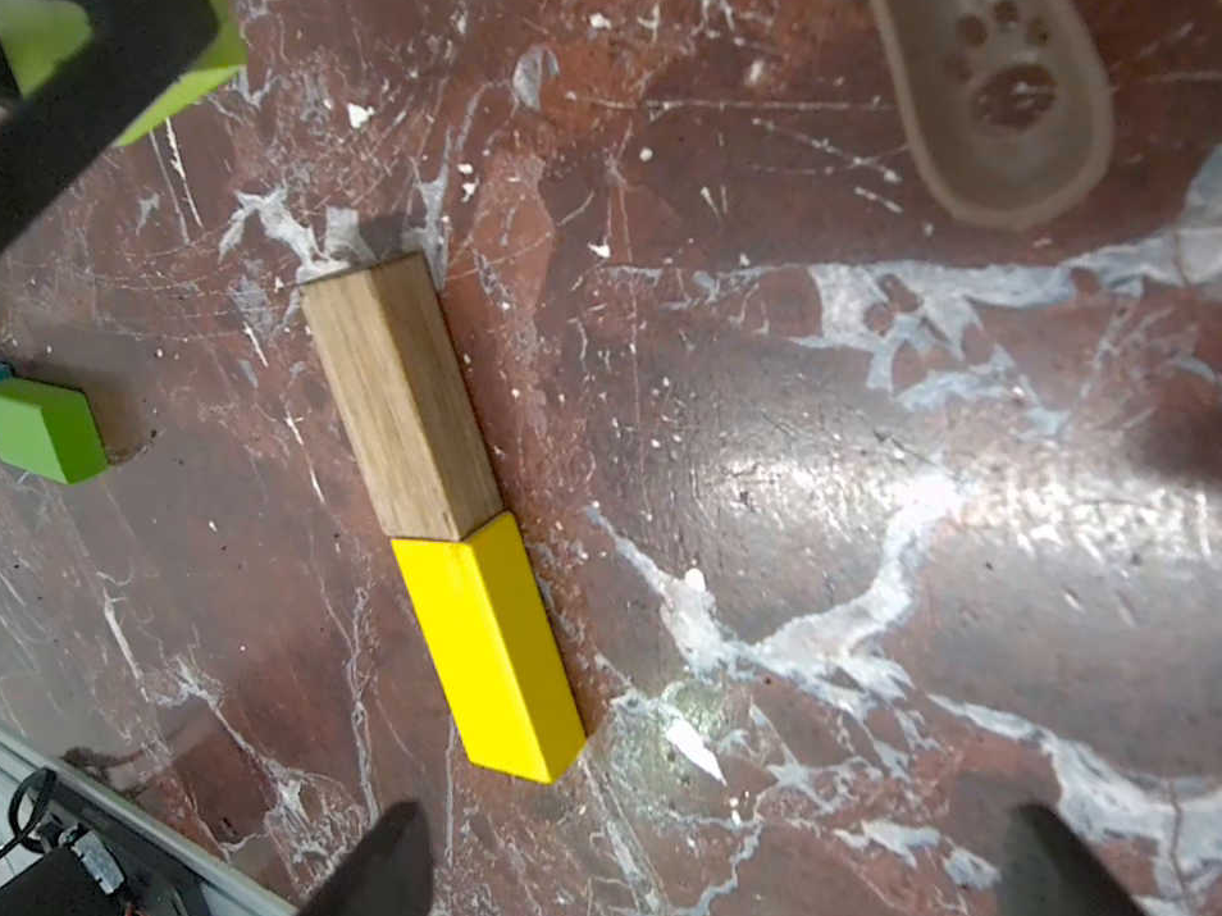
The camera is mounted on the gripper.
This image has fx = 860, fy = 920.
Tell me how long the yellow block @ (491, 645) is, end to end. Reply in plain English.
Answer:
At its longest, the yellow block @ (491, 645) measures roughly 0.060 metres.
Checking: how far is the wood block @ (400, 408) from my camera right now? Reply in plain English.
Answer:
The camera depth at the wood block @ (400, 408) is 0.189 metres.
